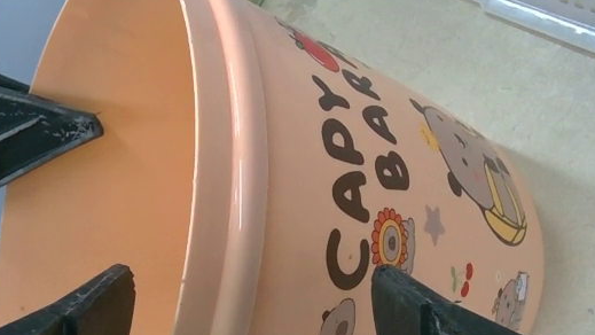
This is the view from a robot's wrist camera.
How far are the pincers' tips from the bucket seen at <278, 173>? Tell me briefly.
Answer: The distance from the fingertips to the bucket seen at <278, 173> is 3.3 centimeters.
